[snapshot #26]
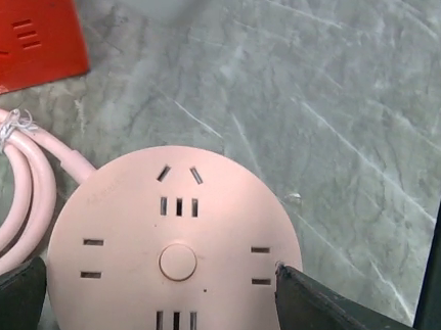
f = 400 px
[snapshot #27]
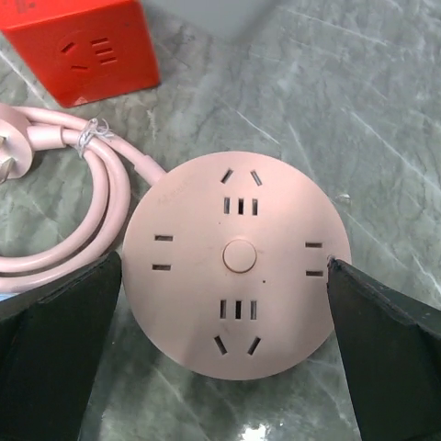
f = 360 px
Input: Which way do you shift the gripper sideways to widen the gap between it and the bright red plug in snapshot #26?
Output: right
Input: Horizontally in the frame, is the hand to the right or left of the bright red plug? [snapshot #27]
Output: right
